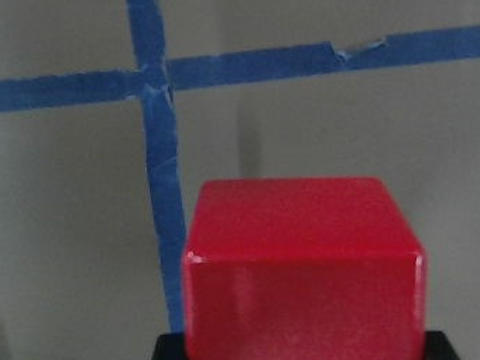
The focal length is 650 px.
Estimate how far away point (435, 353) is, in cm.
14.3
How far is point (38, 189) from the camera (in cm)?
20.9
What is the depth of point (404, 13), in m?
0.196
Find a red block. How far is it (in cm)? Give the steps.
Position in the image: (305, 268)
Edge pixels: (187, 318), (423, 314)
Apparent span = √((423 - 187)² + (318 - 314)²) = 236 px
Actual span ≈ 5.0 cm
Depth = focal length × actual span / apparent span = 650 × 5.0 / 236 = 13.8 cm
